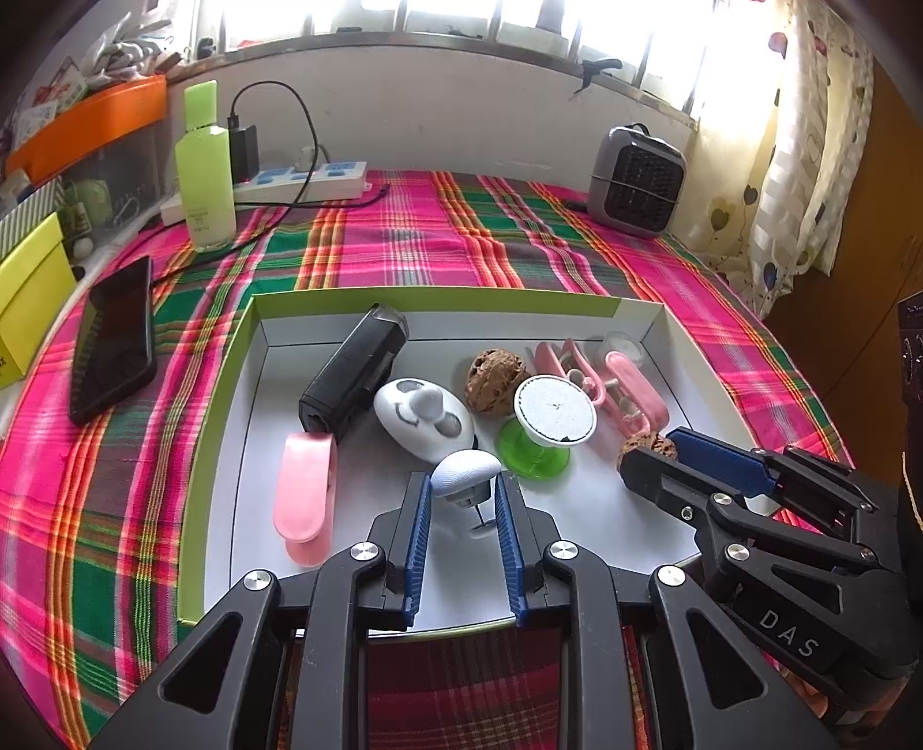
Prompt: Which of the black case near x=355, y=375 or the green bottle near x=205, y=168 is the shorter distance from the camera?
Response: The black case is nearer the lens.

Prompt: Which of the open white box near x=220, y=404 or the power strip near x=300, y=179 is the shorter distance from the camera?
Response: The open white box is nearer the lens.

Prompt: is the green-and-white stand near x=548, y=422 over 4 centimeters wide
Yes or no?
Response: No.

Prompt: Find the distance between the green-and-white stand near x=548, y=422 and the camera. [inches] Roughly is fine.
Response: Looks like 5 inches.

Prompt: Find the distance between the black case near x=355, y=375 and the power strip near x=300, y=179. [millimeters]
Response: It's about 300 millimeters.

